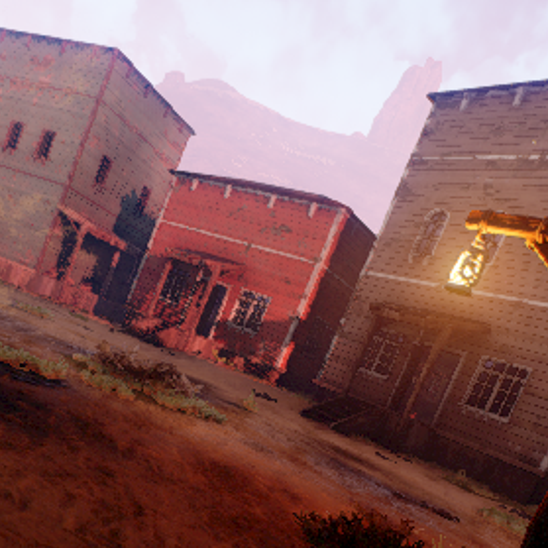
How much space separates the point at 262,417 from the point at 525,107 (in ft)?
43.7

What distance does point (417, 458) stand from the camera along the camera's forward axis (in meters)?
17.2

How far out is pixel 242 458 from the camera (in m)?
7.22

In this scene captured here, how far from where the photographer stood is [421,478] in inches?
519

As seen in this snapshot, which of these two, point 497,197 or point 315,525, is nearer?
point 315,525

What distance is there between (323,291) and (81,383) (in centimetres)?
1734

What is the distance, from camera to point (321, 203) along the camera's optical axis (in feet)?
79.8

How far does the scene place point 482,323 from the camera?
1871 centimetres

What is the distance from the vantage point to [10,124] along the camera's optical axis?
2972 cm

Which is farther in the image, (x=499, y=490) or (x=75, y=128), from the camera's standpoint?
(x=75, y=128)

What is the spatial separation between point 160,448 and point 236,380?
44.7ft

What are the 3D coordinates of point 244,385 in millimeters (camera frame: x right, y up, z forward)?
(-926, -3409, 18968)

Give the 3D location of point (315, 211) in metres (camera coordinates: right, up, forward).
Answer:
(1.32, 2.15, 24.58)

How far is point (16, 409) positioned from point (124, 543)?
2.48 meters

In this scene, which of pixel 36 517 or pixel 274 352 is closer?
pixel 36 517

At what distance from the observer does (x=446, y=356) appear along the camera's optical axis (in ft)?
86.7

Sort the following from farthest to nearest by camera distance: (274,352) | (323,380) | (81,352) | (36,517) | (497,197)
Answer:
(274,352) → (323,380) → (497,197) → (81,352) → (36,517)

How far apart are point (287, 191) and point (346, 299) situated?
16.1 feet

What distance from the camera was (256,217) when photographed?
2566 centimetres

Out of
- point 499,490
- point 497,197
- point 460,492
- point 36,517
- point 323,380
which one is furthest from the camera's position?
point 323,380

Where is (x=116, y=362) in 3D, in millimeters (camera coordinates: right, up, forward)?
(-2361, -1310, 9130)

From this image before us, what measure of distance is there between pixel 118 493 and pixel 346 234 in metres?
21.5

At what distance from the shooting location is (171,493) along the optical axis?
447 cm
